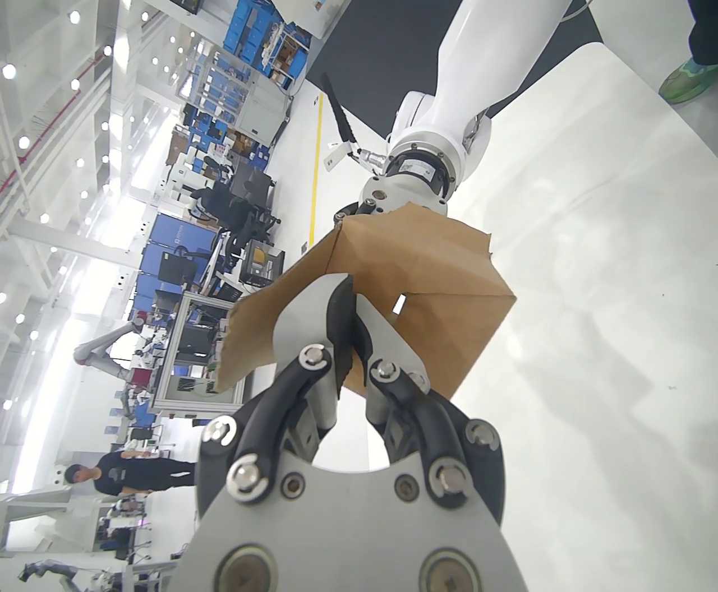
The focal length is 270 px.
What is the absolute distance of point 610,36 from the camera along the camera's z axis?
3.014 feet

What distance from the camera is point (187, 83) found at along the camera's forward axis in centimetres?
551.9

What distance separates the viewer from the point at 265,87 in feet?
16.69

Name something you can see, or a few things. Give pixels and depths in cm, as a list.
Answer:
- carton (426, 279): 13.0 cm

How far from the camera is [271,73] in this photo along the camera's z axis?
5365mm

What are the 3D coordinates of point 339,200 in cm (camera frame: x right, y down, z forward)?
(-9.4, -89.7, 242.4)

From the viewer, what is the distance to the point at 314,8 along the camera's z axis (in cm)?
78.9

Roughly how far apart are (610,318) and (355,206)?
0.32 meters

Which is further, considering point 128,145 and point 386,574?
point 128,145

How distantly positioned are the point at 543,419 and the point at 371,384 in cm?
34.7

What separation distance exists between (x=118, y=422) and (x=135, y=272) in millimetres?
3601

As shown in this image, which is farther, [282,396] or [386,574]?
[282,396]

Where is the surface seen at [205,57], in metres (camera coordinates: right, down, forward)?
(-2.785, -4.639, 4.795)

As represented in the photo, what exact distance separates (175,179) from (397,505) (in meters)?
5.00

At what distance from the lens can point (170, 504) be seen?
477.3 centimetres

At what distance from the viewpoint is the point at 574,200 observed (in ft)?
1.14

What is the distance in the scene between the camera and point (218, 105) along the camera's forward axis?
17.091 feet

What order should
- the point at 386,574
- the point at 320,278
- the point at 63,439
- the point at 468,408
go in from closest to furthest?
1. the point at 386,574
2. the point at 320,278
3. the point at 468,408
4. the point at 63,439
